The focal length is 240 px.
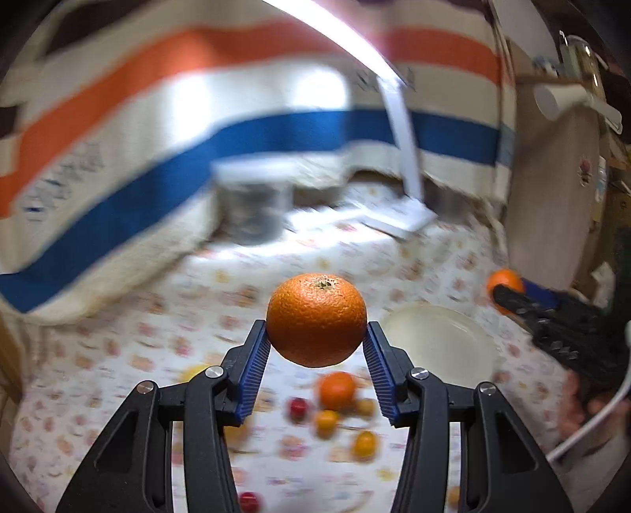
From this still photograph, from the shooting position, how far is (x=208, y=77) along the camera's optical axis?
197 mm

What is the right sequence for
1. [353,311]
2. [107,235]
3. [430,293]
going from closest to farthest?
[353,311] → [107,235] → [430,293]

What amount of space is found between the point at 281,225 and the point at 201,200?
4.24 inches

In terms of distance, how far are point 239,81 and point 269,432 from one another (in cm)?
42.9

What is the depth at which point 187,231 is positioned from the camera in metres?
0.25

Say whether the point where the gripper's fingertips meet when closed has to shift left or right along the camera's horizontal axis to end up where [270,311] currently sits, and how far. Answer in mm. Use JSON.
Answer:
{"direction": "left", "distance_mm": 19}

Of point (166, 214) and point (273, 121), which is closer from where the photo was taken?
point (166, 214)

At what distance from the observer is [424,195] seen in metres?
0.38

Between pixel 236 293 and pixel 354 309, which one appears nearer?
pixel 354 309

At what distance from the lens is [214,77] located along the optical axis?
8.19 inches

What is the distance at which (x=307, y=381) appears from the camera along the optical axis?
28.0cm

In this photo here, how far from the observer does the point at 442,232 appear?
0.37 m

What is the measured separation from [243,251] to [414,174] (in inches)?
11.07

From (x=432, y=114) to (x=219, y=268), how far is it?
14.05 inches

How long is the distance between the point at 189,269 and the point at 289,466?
0.819 feet

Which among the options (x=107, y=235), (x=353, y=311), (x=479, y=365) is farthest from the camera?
(x=479, y=365)

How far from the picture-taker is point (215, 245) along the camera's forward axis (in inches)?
11.55

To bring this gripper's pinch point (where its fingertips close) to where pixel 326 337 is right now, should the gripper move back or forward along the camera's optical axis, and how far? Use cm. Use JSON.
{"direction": "back", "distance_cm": 3.5}

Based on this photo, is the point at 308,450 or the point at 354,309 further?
the point at 308,450

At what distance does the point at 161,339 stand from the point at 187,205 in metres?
0.20

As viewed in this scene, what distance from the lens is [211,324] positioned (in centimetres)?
30.7

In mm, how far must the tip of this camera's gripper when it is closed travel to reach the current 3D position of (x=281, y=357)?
212

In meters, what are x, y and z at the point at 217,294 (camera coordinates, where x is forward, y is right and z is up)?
(0.291, -0.123, -0.040)

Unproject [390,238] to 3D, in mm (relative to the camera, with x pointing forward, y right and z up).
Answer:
(335, 110, 36)

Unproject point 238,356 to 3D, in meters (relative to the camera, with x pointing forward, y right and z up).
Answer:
(0.086, -0.029, -0.036)

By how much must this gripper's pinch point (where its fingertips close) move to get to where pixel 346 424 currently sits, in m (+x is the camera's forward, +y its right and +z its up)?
(0.093, 0.037, -0.142)

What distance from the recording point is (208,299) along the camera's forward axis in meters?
0.29
